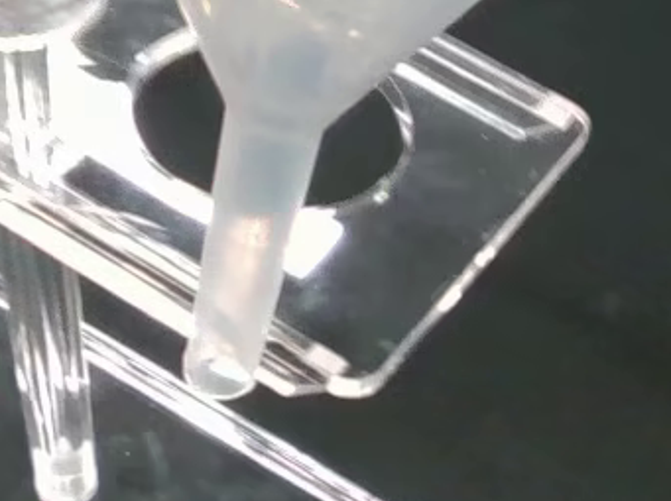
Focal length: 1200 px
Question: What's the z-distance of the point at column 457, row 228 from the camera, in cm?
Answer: around 19.0 centimetres

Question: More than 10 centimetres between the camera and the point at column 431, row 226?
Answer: yes

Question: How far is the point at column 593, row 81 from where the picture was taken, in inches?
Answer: around 20.4 inches

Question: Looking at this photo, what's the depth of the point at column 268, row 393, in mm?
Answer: around 388 millimetres

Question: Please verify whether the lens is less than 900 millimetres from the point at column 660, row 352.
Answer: yes

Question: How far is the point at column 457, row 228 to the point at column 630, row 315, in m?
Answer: around 0.255 metres

